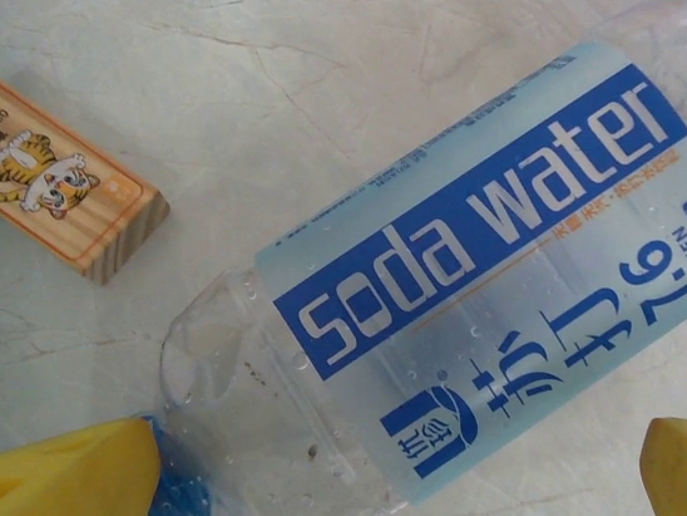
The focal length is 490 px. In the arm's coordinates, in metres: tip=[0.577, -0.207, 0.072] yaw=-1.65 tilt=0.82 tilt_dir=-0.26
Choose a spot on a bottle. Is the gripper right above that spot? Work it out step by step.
Bottle: pixel (344, 373)
Going straight down, the gripper lands at: (398, 448)
Offset right in the picture ≈ -0.011 m
Offset up in the picture ≈ 0.012 m
Picture right, in the arm's axes = (cos(yaw), sin(yaw)) = (cos(-1.65), sin(-1.65)) = (-0.079, -0.997)
Picture up, in the arm's axes = (-sin(yaw), cos(yaw)) = (0.997, -0.079)
Move = offset right * picture right + offset up * picture up = -0.011 * (-0.079, -0.997) + 0.012 * (0.997, -0.079) = (0.013, 0.010) m
Goal = tip + move = (0.577, -0.207) + (0.013, 0.010) = (0.590, -0.197) m
Length of the move = sqrt(0.013^2 + 0.010^2) = 0.016 m
Lined up (within 0.02 m)? 0.016 < 0.02, so yes
